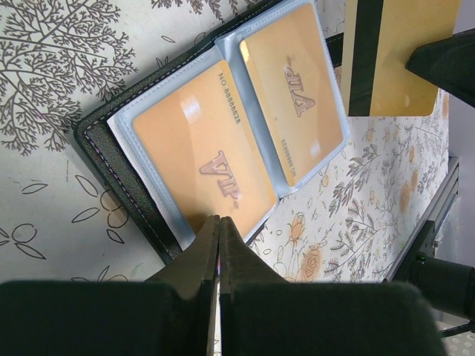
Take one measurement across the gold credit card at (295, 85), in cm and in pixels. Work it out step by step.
Real size ≈ 8.3 cm
Opposite edges: (274, 22), (321, 159)
Apparent size = sqrt((321 - 274)^2 + (159 - 22)^2) = 145 px
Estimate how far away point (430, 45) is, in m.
0.168
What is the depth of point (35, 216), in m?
0.105
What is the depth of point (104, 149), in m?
0.111
